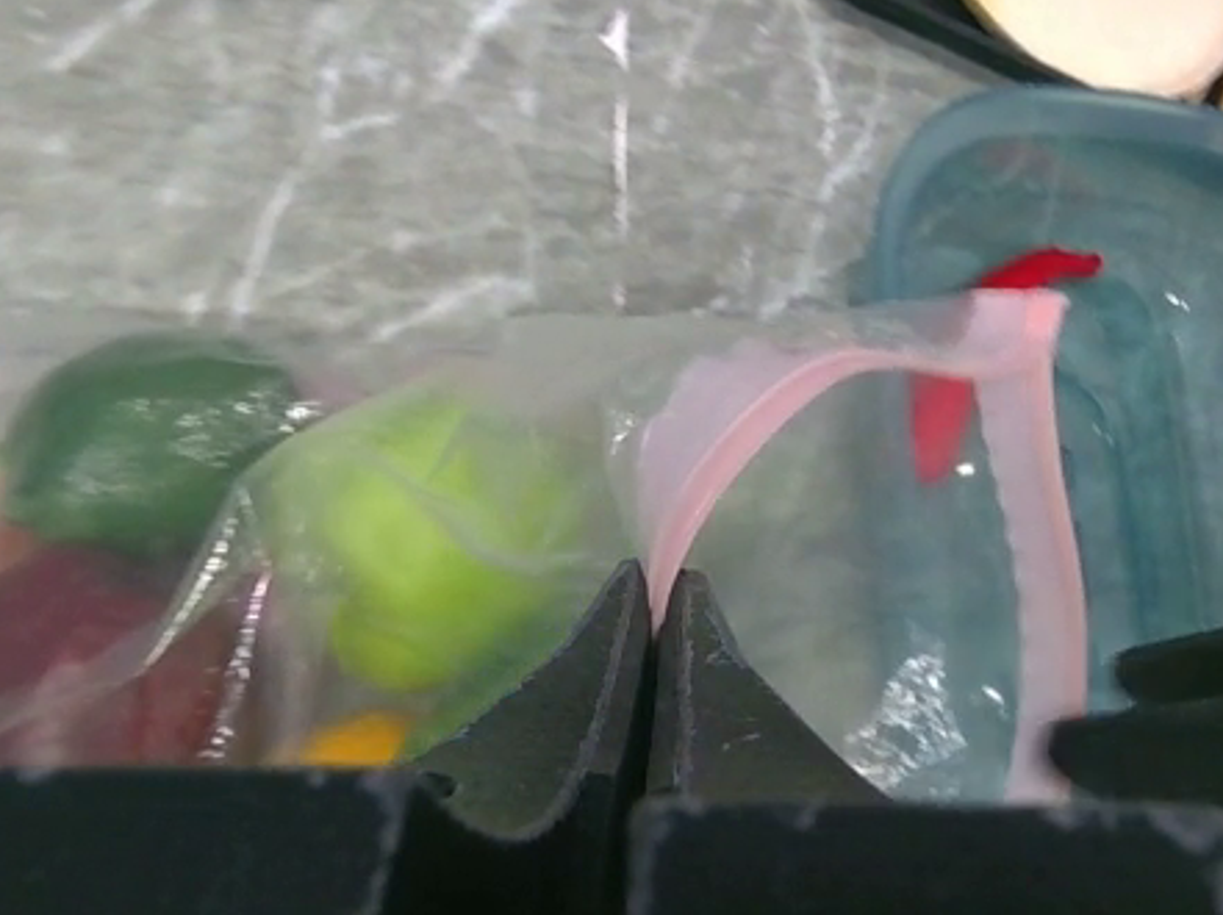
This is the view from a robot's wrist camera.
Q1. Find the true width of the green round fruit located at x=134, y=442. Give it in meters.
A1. 0.082m

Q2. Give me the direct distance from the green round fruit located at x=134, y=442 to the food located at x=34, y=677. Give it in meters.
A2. 0.073m

